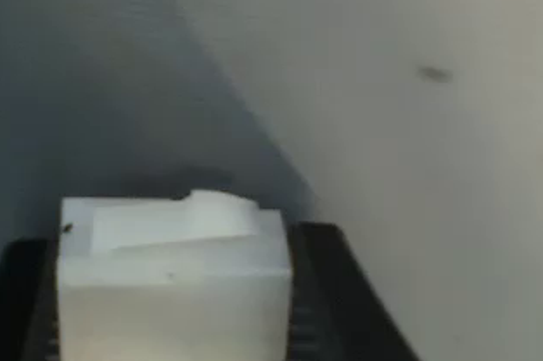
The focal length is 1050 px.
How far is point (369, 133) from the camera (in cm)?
11.6
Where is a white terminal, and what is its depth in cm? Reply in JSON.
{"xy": [173, 287], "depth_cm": 10.7}
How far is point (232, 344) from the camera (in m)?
0.111
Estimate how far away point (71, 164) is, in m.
0.117
